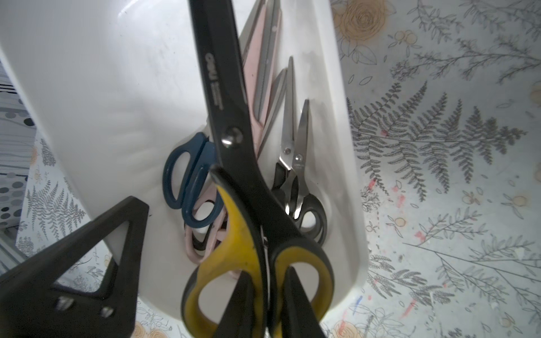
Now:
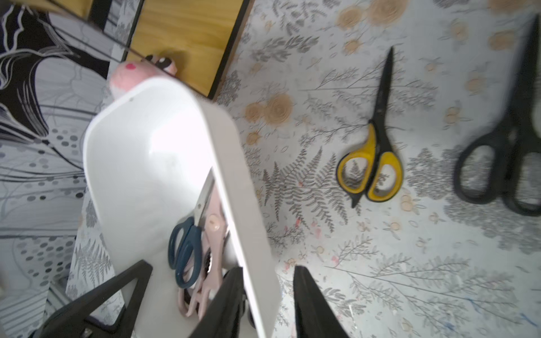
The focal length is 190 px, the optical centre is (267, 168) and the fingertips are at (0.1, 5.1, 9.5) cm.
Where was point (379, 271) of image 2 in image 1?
[483, 256]
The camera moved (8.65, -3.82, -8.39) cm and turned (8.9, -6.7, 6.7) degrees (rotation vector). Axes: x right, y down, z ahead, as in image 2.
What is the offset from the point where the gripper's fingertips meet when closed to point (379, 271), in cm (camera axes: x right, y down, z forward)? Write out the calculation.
In image 1: (483, 256)
Lens distortion: small
With the camera's turn undone = (483, 256) rotated by (-8.9, 6.7, -6.7) degrees = (581, 279)
Parallax in x = 581 - 379 = 202 px
Pixels from centre = 581 - 267 = 314 px
Depth = (focal length × move right - pixels from centre × move ahead) / parallax = (190 × 8.65 - 314 × (-8.39)) / 202 = (1643.5 - (-2634.46)) / 202 = 4277.96 / 202 = 21.2 cm
Right of the camera ≈ 12.6 cm
Down from the camera ≈ 10.8 cm
From the fingertips = (right, down, depth) - fingertips = (12.6, 10.8, 21.2) - (0.1, 5.1, 9.5) = (12.5, 5.7, 11.7) cm
Between the fingers? no
